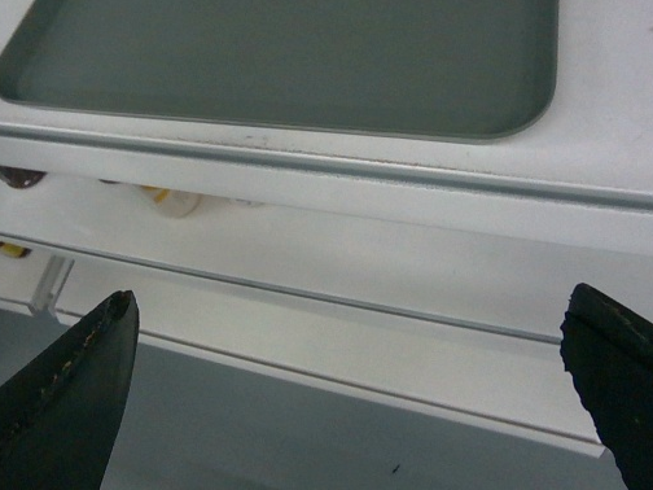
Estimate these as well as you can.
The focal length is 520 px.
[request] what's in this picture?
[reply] a close view of a white shelf-like unit with a dark grey-green panel at the top, a few partly hidden small items at the left, and two dark gripper fingers at the sides.
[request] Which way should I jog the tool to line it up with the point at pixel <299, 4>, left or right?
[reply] left
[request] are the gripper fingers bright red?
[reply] no, they're dark, almost black
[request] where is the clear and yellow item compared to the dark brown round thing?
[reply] it's to the right of the dark brown round thing, on the same white shelf.
